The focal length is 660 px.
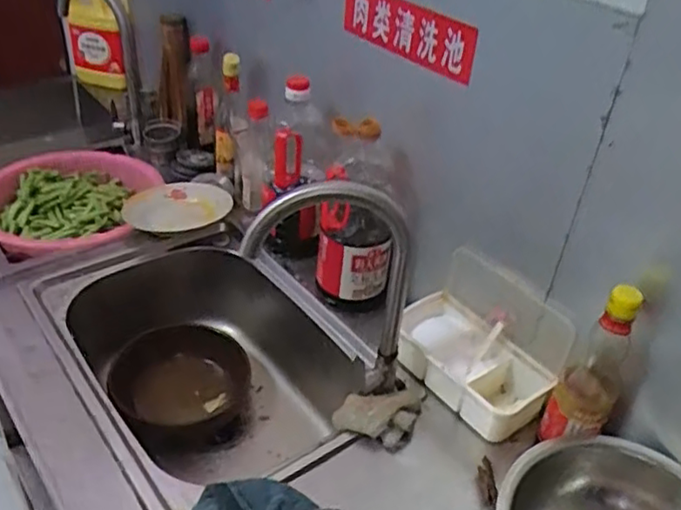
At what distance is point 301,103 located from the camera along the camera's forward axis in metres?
0.983

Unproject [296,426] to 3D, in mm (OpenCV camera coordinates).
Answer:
(-73, 284, 1095)

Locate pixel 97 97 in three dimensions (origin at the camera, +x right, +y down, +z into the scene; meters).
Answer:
(-0.676, -0.439, 1.833)

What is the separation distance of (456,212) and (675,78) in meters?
0.358

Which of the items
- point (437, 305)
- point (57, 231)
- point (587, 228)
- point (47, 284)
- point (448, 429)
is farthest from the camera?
point (57, 231)

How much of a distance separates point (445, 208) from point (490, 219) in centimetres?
6.8

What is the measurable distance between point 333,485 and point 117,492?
0.836ft

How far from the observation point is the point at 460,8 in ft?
2.505

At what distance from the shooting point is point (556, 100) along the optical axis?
0.861 meters

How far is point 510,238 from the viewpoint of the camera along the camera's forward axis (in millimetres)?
965

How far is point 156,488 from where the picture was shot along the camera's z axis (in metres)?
0.791

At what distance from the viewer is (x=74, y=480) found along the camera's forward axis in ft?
2.631

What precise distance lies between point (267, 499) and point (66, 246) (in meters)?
0.612

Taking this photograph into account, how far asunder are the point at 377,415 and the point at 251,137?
1.741ft

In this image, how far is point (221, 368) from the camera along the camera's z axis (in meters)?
1.134

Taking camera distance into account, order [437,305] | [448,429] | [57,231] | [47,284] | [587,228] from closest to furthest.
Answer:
1. [587,228]
2. [448,429]
3. [437,305]
4. [47,284]
5. [57,231]

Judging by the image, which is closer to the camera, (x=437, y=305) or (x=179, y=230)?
(x=437, y=305)

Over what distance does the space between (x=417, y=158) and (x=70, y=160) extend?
74.4cm

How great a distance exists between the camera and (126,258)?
1.111m

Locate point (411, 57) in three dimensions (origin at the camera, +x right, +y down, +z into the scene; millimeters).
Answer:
(93, -259, 865)

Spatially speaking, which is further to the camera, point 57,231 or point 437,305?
point 57,231

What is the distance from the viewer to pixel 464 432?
0.854 m

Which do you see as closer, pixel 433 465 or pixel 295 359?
pixel 433 465
